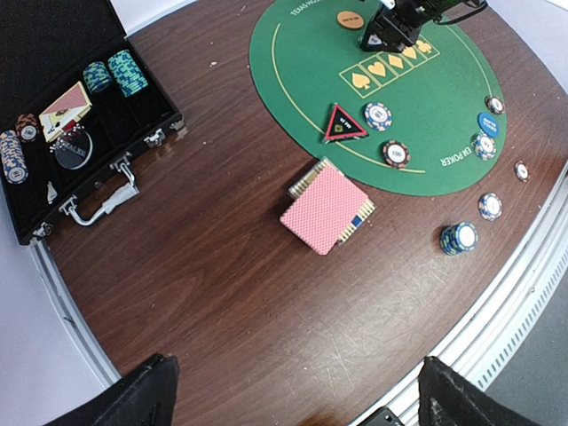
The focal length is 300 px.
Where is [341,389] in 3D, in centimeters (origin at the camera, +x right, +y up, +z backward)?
(6.2, -21.0, -33.2)

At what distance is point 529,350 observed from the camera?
356mm

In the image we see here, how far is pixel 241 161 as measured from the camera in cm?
38.0

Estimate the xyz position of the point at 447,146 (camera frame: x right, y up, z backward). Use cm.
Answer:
(24.3, 11.7, -41.3)

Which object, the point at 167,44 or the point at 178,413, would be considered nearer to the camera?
the point at 178,413

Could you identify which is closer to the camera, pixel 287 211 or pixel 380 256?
pixel 287 211

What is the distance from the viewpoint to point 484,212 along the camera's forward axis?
0.39m

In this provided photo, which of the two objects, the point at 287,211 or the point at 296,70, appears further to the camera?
the point at 296,70

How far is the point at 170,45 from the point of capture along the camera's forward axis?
41.2 cm

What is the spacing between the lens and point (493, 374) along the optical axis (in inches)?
13.57

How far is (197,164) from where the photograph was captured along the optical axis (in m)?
0.37

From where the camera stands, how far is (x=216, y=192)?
369 millimetres

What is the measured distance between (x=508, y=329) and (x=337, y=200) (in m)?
0.34

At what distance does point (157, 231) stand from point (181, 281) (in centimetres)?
7.1

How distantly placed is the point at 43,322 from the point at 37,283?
61 millimetres

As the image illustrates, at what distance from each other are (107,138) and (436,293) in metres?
0.50

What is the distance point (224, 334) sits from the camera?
33.5 cm
